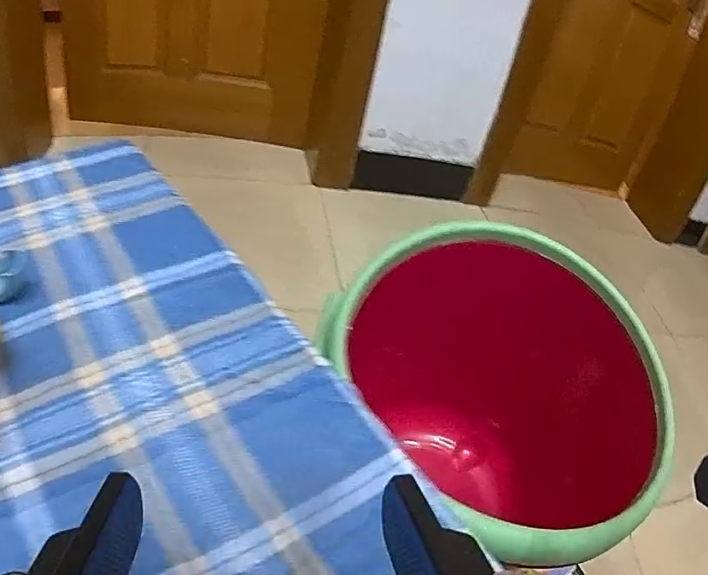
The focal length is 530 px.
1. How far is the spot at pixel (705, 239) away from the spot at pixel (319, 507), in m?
2.217
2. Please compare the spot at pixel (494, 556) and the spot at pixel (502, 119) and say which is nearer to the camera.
spot at pixel (494, 556)
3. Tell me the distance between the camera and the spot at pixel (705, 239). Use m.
1.816
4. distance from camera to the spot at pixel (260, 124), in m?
1.529
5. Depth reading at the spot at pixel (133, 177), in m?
0.347
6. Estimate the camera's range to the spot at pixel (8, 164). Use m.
1.186
